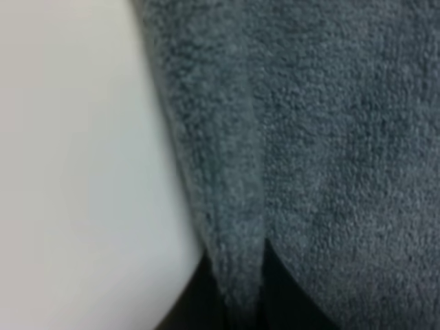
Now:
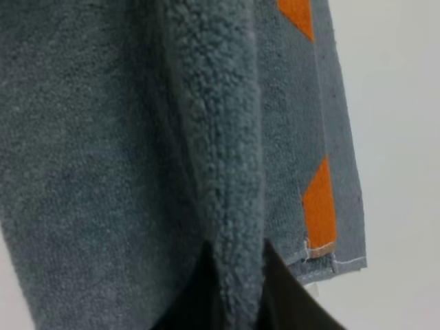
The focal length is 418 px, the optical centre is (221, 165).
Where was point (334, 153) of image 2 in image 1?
out of view
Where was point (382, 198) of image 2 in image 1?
out of view
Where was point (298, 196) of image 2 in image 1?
out of view
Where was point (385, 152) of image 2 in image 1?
out of view
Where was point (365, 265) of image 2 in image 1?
out of view
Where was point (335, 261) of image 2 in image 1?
out of view
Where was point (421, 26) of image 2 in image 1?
out of view
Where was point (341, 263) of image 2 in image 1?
out of view
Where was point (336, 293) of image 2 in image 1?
out of view
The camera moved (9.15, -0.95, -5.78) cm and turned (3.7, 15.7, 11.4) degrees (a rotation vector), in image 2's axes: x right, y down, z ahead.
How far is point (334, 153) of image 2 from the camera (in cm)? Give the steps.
In image 1: out of view, so can't triangulate
Depth by eye ≈ 22.3 cm
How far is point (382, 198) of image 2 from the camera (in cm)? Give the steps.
In image 1: out of view, so can't triangulate
Depth by eye ≈ 23.8 cm
